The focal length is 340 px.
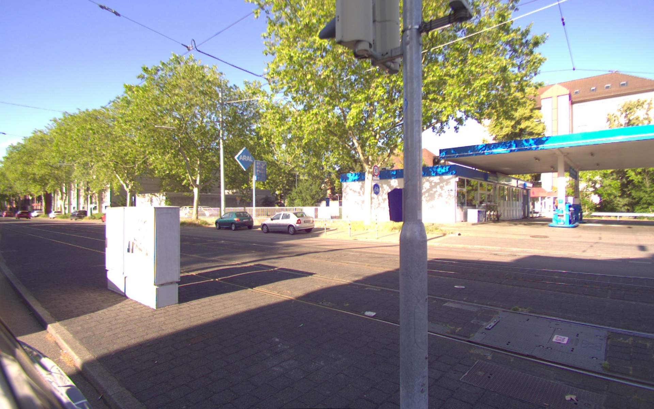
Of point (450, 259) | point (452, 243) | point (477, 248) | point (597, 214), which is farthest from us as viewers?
point (597, 214)

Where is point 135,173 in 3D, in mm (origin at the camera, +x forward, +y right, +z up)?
(42495, -23318, 3574)

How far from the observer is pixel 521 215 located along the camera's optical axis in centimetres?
3766

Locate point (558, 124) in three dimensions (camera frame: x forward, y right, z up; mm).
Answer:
(49428, 34357, 11114)

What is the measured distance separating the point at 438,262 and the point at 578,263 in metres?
3.52

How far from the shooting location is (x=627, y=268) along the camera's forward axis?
7847mm

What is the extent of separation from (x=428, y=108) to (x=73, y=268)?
933cm

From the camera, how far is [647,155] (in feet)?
73.5

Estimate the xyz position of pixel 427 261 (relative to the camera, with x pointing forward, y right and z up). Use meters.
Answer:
(8.61, 2.67, -1.44)

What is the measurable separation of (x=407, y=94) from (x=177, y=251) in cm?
410

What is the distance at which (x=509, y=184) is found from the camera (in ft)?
109

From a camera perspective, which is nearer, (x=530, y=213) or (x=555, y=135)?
(x=530, y=213)

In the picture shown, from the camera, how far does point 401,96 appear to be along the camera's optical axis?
1.91 meters

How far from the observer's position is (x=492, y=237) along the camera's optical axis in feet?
55.2

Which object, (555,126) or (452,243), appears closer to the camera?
(452,243)

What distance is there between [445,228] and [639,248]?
31.5 feet

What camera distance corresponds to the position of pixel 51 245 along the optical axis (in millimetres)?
14105

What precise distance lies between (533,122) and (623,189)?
1357 cm

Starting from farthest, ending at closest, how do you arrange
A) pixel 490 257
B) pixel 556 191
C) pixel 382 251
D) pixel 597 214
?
1. pixel 556 191
2. pixel 597 214
3. pixel 382 251
4. pixel 490 257

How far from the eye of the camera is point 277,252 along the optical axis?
35.4 ft

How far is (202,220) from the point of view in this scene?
120 ft

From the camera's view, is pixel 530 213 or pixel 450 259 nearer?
pixel 450 259

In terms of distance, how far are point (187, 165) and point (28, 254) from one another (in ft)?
66.3
